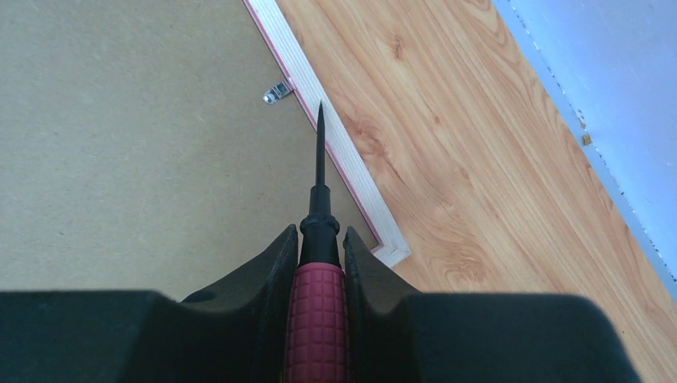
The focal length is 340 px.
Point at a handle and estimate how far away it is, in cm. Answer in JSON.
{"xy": [316, 355], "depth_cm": 9.5}
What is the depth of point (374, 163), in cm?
23.1
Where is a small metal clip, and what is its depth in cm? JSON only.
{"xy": [280, 89], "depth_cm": 20.3}
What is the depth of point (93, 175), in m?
0.18
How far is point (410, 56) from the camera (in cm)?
23.8
